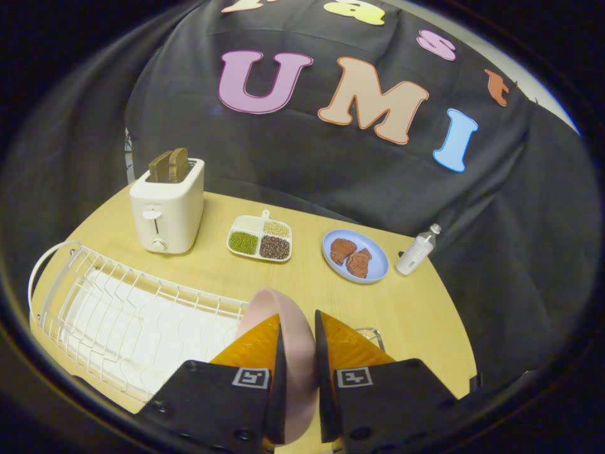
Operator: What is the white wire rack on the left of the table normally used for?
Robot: It is normally used for holding washed dishes while they dry.
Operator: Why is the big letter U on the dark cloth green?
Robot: It isn't green; it's light purple.
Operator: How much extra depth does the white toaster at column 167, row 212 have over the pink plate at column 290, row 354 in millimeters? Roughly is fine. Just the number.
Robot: 239
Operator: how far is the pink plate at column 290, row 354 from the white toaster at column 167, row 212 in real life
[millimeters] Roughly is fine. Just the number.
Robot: 360
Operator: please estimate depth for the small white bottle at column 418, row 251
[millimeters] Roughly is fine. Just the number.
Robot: 490
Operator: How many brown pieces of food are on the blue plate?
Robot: There are two brown pieces on the blue plate.
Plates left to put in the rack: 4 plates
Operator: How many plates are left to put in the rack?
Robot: 4 plates
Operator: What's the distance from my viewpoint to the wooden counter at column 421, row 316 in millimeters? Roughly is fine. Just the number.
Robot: 424
